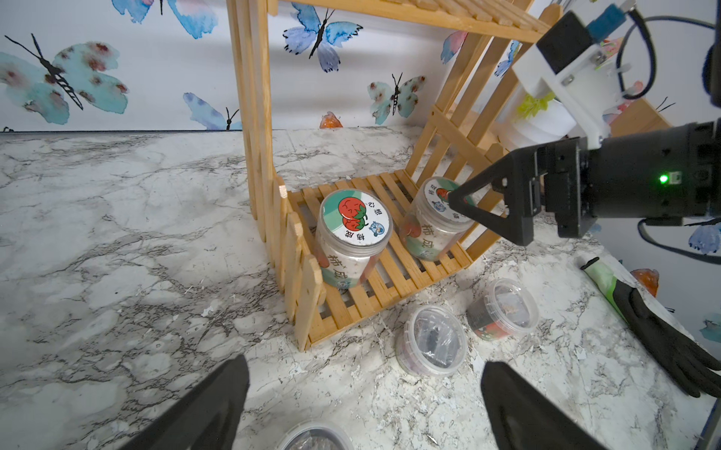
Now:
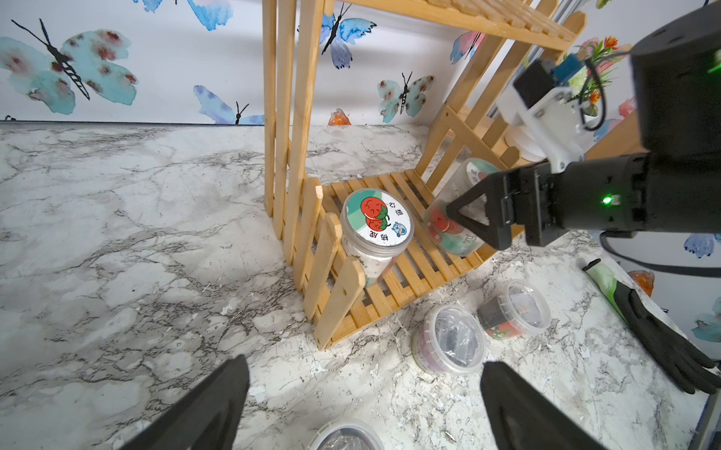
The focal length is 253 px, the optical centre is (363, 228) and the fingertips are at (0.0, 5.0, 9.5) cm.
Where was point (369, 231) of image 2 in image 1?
[345, 231]
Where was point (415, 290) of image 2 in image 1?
[399, 291]
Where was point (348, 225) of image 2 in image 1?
[324, 225]
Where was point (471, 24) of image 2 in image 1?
[431, 19]
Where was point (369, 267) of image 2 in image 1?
[348, 267]
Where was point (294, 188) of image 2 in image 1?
[267, 189]
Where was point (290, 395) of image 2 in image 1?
[268, 396]
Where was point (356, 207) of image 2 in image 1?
[334, 207]
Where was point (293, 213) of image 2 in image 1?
[268, 214]
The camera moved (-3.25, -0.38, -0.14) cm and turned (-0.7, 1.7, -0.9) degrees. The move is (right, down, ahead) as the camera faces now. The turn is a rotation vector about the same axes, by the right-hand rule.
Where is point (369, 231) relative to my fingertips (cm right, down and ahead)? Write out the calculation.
Same point in image 1: (345, 231)
Lens distortion: small
Corrected for the turn = (345, 231) rotated by (0.7, -1.7, 0.9) degrees = (337, 228)
Disparity in x = 337 - 369 = -32 px
Pixels from centre = 337 - 363 = -26 px
Depth = (focal length * move right - pixels from centre * move ahead) / disparity = (253 * (-3.25) - (-26) * (-0.14)) / (-32) = (-822.25 - 3.64) / (-32) = -825.89 / (-32) = 25.8 cm
Right of the camera = (x - centre x) * depth / focal length = (369 - 363) * 25.8 / 253 = 0.6 cm
Down from the camera = (y - centre y) * depth / focal length = (231 - 228) * 25.8 / 253 = 0.3 cm
From the fingertips = (right, down, depth) - fingertips = (0.6, 0.3, 25.8) - (0.0, 5.0, 9.5) = (0.6, -4.7, 16.3) cm
If I closed now, would that point be between the fingertips? no
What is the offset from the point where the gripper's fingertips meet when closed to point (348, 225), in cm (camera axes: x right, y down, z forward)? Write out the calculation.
Same point in image 1: (324, 225)
Lens distortion: small
Corrected for the turn = (324, 225) rotated by (0.7, -1.7, 0.9) degrees = (316, 221)
Disparity in x = 316 - 348 = -32 px
Pixels from centre = 316 - 363 = -47 px
Depth = (focal length * move right - pixels from centre * move ahead) / disparity = (253 * (-3.25) - (-47) * (-0.14)) / (-32) = (-822.25 - 6.58) / (-32) = -828.83 / (-32) = 25.9 cm
Right of the camera = (x - centre x) * depth / focal length = (348 - 363) * 25.9 / 253 = -1.5 cm
Down from the camera = (y - centre y) * depth / focal length = (225 - 228) * 25.9 / 253 = -0.3 cm
From the fingertips = (right, down, depth) - fingertips = (-1.5, -0.3, 25.9) - (0.0, 5.0, 9.5) = (-1.5, -5.3, 16.4) cm
If I closed now, would that point be between the fingertips? no
